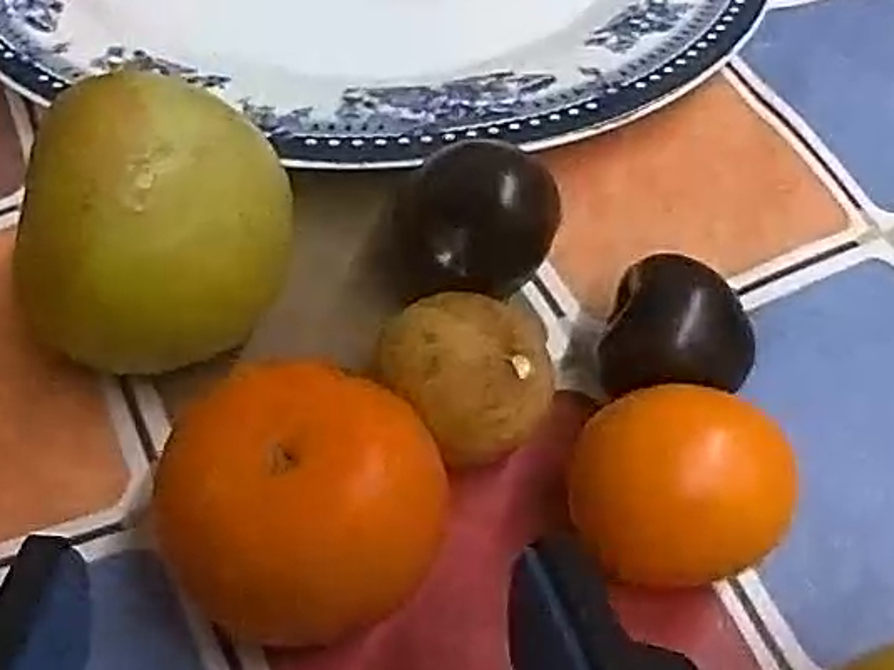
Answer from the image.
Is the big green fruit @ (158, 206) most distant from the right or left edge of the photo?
right
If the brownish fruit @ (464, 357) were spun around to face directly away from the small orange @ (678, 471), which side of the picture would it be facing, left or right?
left
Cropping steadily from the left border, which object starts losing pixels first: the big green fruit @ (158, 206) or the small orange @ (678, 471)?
the big green fruit
